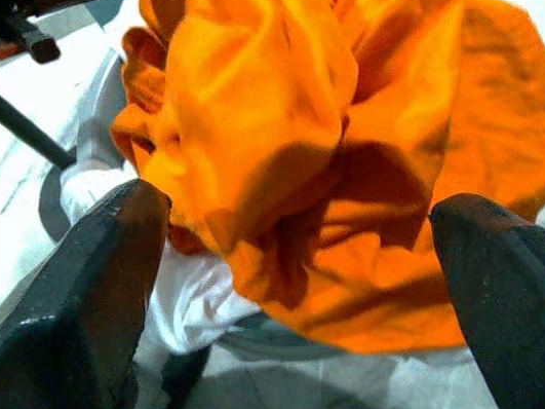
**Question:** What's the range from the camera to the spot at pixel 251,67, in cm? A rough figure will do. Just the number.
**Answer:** 13

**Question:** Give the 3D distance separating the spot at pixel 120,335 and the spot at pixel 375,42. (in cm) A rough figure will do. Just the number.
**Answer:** 17

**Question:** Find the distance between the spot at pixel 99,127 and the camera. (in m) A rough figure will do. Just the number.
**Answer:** 0.33

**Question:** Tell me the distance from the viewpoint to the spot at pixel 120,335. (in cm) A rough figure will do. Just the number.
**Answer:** 7

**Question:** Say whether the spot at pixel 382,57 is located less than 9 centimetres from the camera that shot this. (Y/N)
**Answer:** N

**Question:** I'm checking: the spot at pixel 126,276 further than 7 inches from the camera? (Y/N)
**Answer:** N

